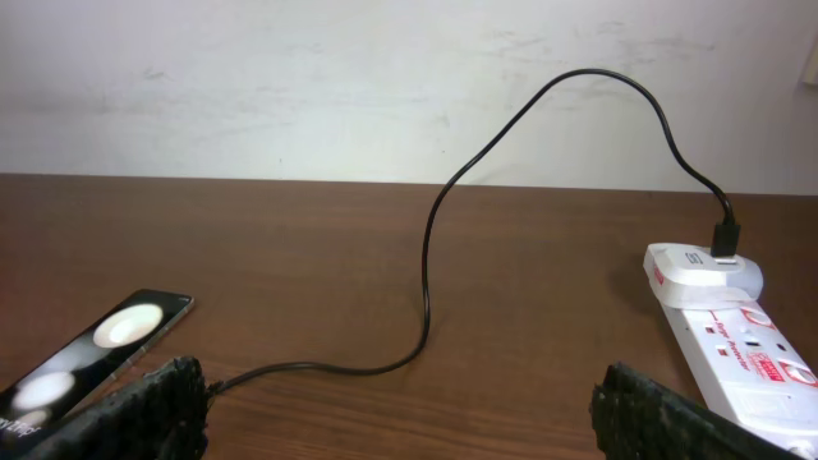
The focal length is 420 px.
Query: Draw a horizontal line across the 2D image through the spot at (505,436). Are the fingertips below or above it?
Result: Above
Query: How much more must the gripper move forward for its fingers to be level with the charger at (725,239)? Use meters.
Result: 0.214 m
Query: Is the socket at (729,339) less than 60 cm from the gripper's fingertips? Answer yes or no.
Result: Yes
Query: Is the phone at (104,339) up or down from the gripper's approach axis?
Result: Down
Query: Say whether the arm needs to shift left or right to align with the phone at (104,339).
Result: Left
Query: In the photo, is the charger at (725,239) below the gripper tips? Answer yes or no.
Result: No
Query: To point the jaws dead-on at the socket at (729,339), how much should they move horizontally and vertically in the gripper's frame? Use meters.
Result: Right by 0.230 m and down by 0.122 m
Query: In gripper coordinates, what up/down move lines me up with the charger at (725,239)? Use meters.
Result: Down by 0.067 m
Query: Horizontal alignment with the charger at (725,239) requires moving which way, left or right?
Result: Right
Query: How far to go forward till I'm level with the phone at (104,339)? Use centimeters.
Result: 21.2 cm
